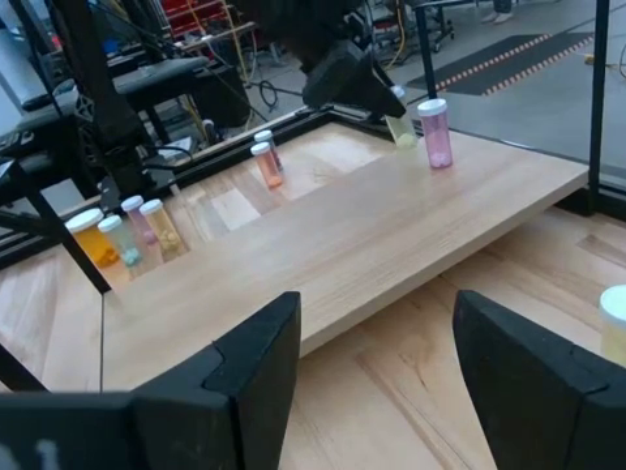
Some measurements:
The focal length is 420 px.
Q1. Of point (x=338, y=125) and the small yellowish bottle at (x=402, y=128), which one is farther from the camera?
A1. The farther one is point (x=338, y=125).

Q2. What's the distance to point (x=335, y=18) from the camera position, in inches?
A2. Approximately 14.7 in.

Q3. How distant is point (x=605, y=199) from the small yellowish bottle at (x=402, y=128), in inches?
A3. roughly 7.8 in

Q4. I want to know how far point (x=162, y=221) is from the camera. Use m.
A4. 0.540 m or so.

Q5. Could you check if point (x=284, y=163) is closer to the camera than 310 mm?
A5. no

